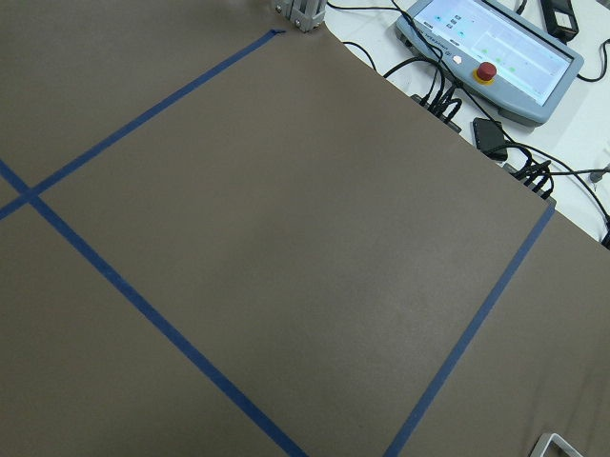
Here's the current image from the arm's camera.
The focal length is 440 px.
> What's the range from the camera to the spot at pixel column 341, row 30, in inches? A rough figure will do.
That's 29 inches.
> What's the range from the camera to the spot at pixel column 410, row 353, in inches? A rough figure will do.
That's 16 inches.
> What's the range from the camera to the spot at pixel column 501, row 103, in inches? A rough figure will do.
That's 27 inches.
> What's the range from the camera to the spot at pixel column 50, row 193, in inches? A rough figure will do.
That's 16 inches.
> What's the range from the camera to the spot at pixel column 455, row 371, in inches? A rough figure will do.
That's 16 inches.
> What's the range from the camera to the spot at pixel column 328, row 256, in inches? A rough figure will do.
That's 17 inches.
